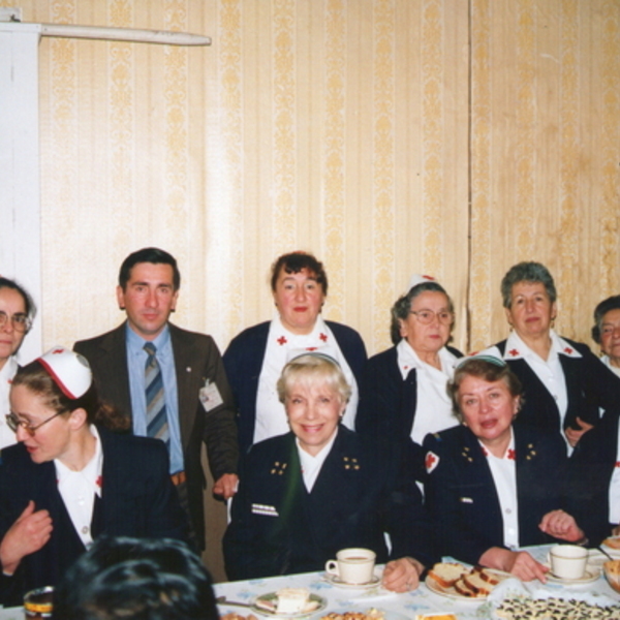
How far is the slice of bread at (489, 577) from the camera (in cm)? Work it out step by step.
Edges: (473, 568), (506, 577)
True span ≈ 9.0 cm
Span in pixels = sqrt((506 - 473)^2 + (577 - 568)^2) = 34 px
Focal length ≈ 730 px
Depth = focal length * true span / span in pixels = 730 * 9.0 / 34 = 193.2 cm
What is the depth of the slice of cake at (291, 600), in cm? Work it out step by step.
Edges: (276, 594), (310, 594)
True span ≈ 8.1 cm
Span in pixels = 310 - 276 = 34 px
Depth = focal length * true span / span in pixels = 730 * 8.1 / 34 = 173.9 cm
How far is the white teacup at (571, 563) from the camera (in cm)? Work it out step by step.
Edges: (550, 561), (587, 561)
True span ≈ 9.8 cm
Span in pixels = 587 - 550 = 37 px
Depth = focal length * true span / span in pixels = 730 * 9.8 / 37 = 193.4 cm
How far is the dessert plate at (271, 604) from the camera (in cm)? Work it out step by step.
Edges: (252, 603), (326, 606)
True span ≈ 18.0 cm
Span in pixels = sqrt((326 - 252)^2 + (606 - 603)^2) = 74 px
Depth = focal length * true span / span in pixels = 730 * 18.0 / 74 = 177.6 cm
